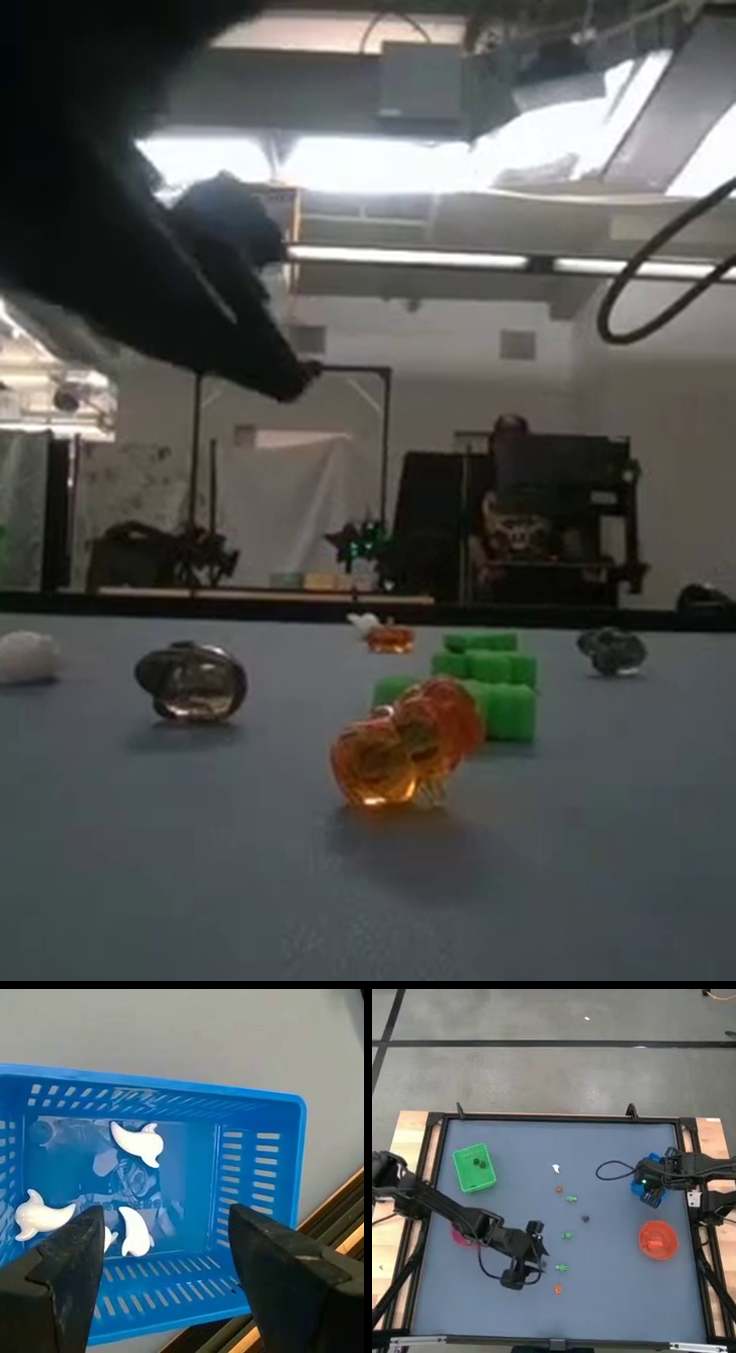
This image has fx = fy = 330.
Operator: Sideways adjustment for the blue square plastic basket at (257,1162)?
Robot: Compared with the fingertips, the blue square plastic basket at (257,1162) sits off to the side by 6.1 cm right.
Operator: How far forward of the tool tip is the blue square plastic basket at (257,1162), along the tool axis?
Robot: The blue square plastic basket at (257,1162) lies ahead of the gripper tips, along the gripper axis, by 8.6 cm.
